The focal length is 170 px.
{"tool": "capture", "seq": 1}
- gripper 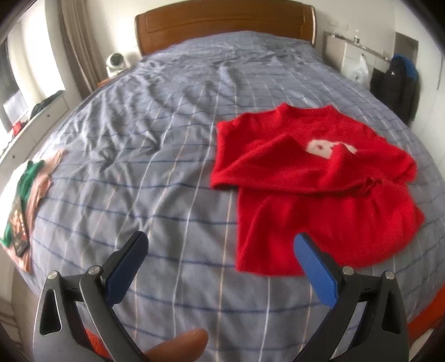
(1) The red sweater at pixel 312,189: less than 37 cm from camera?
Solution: Yep
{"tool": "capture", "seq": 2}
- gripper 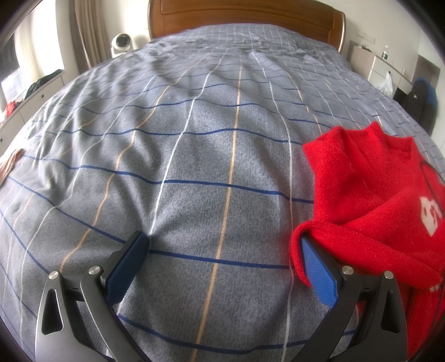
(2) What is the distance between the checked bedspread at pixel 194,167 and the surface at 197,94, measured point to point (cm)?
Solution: They're about 12.0 cm apart.
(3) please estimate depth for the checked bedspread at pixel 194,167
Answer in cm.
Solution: 12.0 cm.
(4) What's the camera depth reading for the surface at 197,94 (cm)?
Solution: Looks like 18.8 cm.
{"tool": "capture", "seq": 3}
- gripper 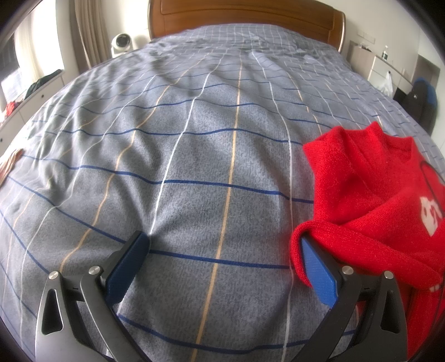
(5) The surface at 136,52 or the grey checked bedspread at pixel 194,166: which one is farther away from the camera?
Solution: The more distant is the surface at 136,52.
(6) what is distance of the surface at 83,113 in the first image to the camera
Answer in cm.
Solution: About 47.0 cm.
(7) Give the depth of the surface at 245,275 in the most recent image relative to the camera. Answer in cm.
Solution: The camera is 7.7 cm from the surface at 245,275 in the most recent image.
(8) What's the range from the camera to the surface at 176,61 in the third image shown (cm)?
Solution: Approximately 35.3 cm.
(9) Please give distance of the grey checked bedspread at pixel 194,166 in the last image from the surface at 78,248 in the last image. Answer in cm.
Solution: Looks like 10.1 cm.
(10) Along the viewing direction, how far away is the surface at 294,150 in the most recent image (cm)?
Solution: It's roughly 13.2 cm from the lens.
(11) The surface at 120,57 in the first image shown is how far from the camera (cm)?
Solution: It's roughly 134.8 cm from the lens.
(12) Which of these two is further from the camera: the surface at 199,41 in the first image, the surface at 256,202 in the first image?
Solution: That would be the surface at 199,41 in the first image.
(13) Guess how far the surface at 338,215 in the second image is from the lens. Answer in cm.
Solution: Close to 9.0 cm.
